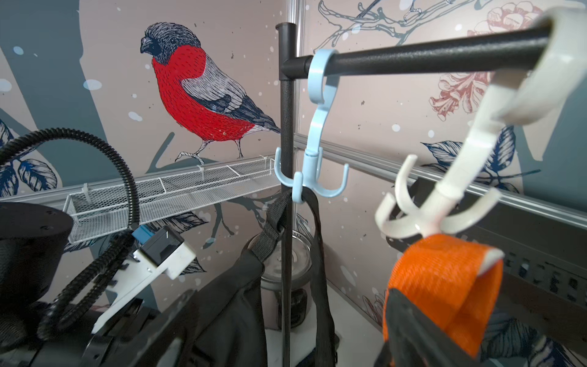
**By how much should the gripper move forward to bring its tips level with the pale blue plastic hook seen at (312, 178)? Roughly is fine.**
13 cm.

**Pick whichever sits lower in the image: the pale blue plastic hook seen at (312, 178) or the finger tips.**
The finger tips.

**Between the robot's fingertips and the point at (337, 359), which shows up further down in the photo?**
The point at (337, 359).

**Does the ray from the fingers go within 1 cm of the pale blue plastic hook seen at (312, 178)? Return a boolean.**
False

